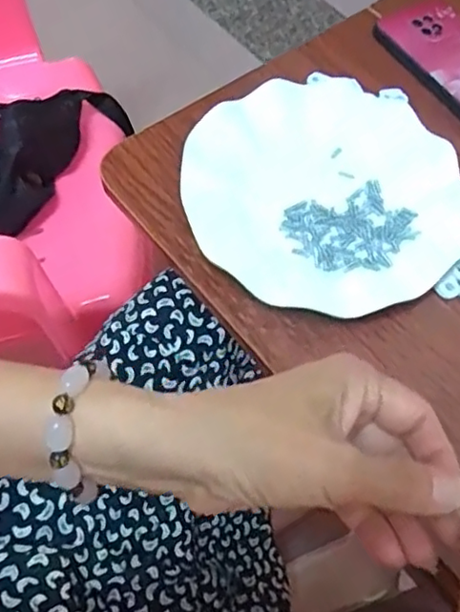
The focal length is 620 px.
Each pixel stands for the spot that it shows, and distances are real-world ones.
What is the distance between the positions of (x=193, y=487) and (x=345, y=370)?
8.1 centimetres

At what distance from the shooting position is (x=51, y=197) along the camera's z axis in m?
0.678

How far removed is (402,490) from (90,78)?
2.318 feet

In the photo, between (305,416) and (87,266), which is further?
(87,266)

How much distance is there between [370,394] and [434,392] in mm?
118

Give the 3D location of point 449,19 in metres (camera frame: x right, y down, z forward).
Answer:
(0.189, -0.247, 0.503)

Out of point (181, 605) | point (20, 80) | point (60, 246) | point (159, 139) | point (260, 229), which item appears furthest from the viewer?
point (20, 80)

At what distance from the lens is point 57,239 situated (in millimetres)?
684

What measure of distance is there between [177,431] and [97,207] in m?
0.504

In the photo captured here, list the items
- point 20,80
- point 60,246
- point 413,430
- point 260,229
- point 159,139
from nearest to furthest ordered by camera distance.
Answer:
1. point 413,430
2. point 260,229
3. point 159,139
4. point 60,246
5. point 20,80

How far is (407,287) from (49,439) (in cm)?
22.8

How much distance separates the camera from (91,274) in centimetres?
68.6

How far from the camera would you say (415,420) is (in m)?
0.282

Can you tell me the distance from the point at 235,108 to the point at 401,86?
145 mm

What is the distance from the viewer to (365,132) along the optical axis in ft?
1.457

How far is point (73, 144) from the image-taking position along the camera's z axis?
709 mm

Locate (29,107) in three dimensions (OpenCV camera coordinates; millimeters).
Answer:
(-225, -223, 678)

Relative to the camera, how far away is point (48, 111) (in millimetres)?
690

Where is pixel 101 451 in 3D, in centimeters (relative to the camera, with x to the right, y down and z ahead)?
(-5.1, 5.7, 25.4)

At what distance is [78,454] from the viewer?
0.844 ft

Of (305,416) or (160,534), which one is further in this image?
(160,534)

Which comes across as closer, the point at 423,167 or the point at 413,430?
the point at 413,430

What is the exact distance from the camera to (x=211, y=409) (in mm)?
249
